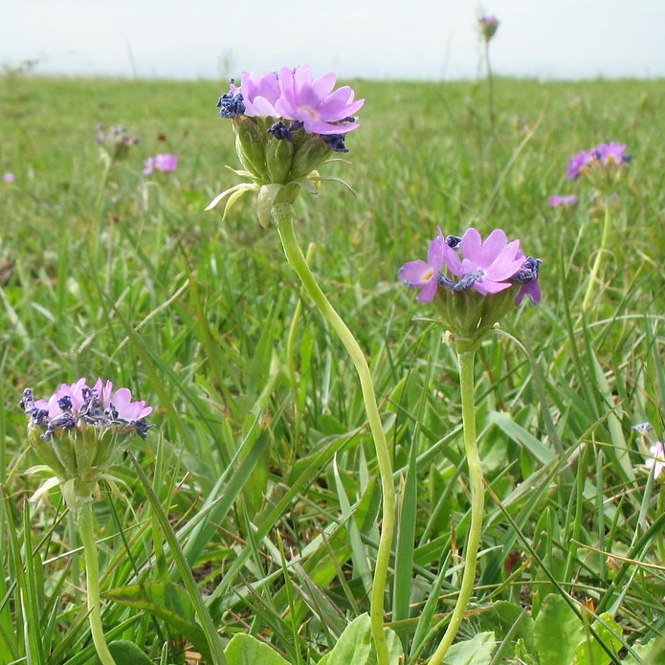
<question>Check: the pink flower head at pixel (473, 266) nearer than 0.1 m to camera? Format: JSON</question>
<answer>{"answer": false}</answer>
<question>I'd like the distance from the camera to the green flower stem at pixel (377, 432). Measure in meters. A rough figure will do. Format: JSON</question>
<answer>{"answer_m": 0.22}</answer>
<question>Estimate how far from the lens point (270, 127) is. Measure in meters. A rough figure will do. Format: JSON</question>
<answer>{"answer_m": 0.21}</answer>
